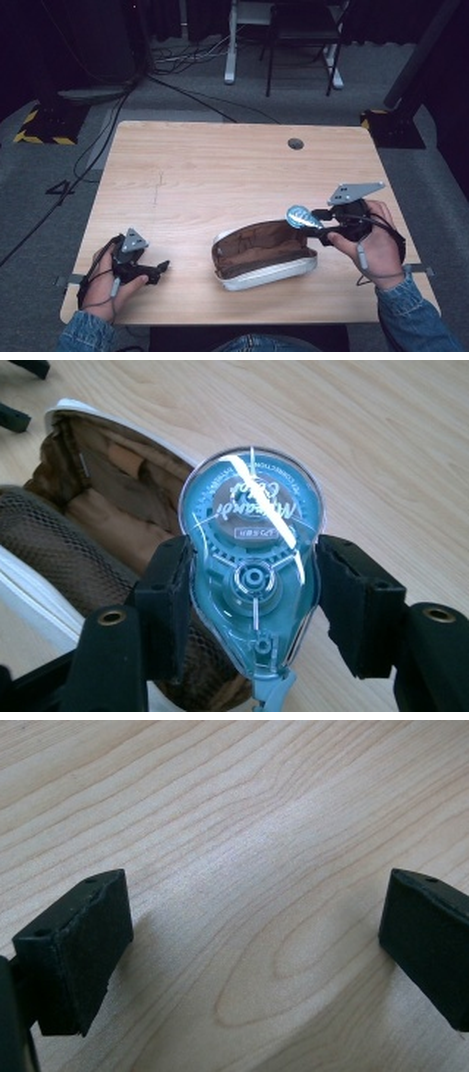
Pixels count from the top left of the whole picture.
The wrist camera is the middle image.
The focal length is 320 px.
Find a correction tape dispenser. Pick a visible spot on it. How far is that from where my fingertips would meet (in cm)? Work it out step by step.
Where the fingertips would meet: pixel (252, 554), depth ≈ 11.2 cm
Correction tape dispenser: pixel (253, 559), depth ≈ 8.8 cm
Forward = object depth - fingertip depth = 8.8 - 11.2 = -2.4 cm
Right of the fingertips ≈ -0.2 cm
Down from the fingertips ≈ 0.0 cm
Distance = √(forward² + right² + down²) = √((-2.4)² + (-0.2)² + 0.0²) = 2.4 cm
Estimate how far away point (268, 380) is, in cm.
35.8
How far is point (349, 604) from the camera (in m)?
0.075
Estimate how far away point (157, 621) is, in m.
0.069
